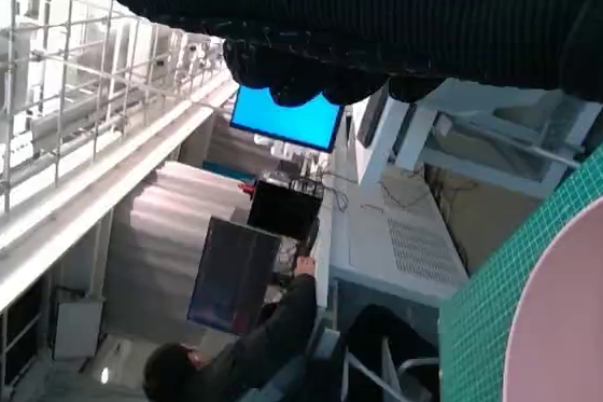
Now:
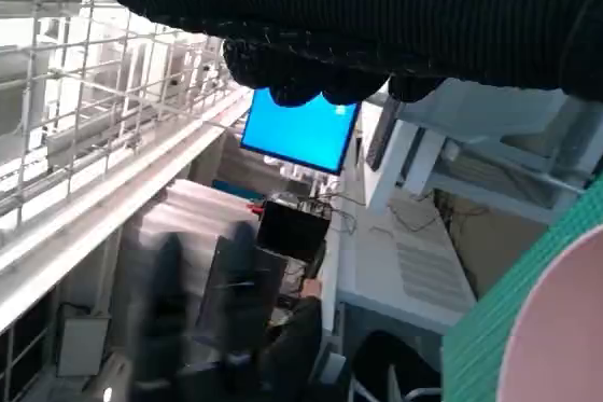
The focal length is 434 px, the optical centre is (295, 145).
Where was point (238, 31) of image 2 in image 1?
on the gripper
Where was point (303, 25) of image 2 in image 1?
on the gripper
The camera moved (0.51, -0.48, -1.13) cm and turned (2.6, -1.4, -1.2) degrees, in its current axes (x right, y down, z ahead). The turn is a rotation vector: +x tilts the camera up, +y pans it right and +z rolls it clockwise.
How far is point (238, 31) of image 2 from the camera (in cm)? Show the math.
In image 1: it moves with the camera, so can't triangulate
Depth by eye ≈ 7.6 cm
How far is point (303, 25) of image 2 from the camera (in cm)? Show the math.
In image 1: it moves with the camera, so can't triangulate
Depth by eye ≈ 6.9 cm
